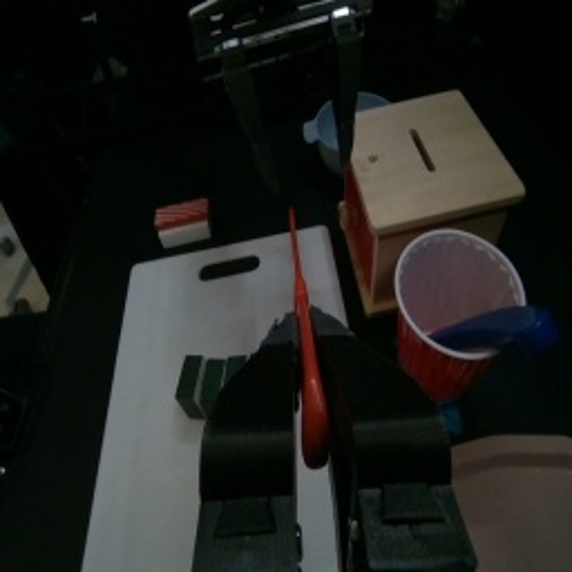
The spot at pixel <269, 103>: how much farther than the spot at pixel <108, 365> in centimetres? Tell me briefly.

Roughly 26.1 centimeters.

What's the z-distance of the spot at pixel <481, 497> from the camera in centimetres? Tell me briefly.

Close to 31.6 centimeters.

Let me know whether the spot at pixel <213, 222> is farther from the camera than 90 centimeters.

nope

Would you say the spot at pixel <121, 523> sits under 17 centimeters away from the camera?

nope

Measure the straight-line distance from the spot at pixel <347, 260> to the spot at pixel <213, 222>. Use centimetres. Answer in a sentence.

It comes to 21.2 centimeters.

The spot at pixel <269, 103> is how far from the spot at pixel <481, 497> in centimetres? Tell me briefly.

59.3 centimeters

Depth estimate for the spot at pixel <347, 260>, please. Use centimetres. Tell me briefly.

47.1 centimeters.

